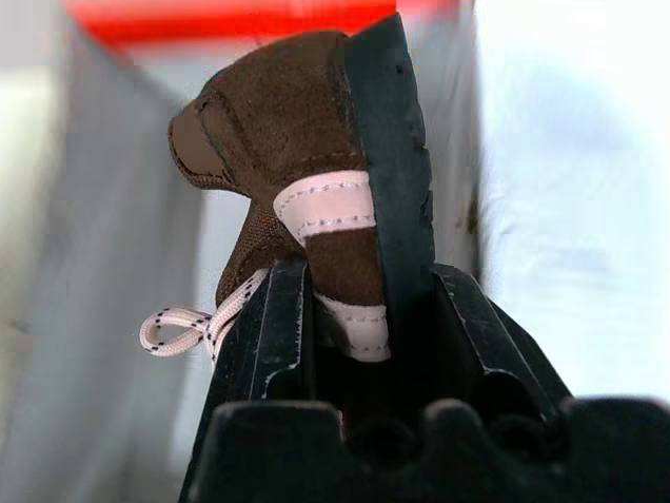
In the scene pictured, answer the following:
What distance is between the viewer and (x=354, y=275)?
0.08 meters

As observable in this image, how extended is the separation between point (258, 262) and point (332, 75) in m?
0.05

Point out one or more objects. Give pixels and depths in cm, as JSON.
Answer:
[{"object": "shoe", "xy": [304, 157], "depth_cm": 7.6}]

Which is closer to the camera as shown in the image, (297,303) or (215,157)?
(297,303)

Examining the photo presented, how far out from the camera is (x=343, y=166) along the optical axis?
0.07 m

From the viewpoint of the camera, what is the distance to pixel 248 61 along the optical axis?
0.276 feet

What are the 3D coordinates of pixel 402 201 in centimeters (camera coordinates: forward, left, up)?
(7.5, -1.2, 0.9)

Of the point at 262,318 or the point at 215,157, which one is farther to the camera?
the point at 215,157

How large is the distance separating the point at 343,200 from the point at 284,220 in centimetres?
1.4

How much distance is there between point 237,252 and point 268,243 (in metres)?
0.02

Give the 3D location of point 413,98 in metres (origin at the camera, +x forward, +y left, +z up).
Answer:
(0.079, -0.015, 0.029)

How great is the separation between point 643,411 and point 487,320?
0.02m

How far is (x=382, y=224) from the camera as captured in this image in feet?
0.24

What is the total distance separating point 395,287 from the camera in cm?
7.6

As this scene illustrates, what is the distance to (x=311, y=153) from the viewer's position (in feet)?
0.25

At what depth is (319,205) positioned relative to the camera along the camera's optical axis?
7.6 cm

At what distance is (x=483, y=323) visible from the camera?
6.8cm
